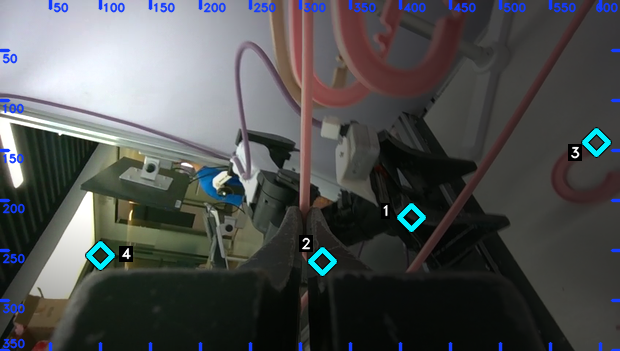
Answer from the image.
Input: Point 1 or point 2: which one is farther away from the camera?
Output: point 1
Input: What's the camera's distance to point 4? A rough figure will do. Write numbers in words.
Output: one hundred seventy-two inches
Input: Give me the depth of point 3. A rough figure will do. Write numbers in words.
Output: sixteen inches
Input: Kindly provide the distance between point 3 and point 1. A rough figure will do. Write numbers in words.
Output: twelve inches
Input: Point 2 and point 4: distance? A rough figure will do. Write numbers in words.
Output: two hundred eight inches
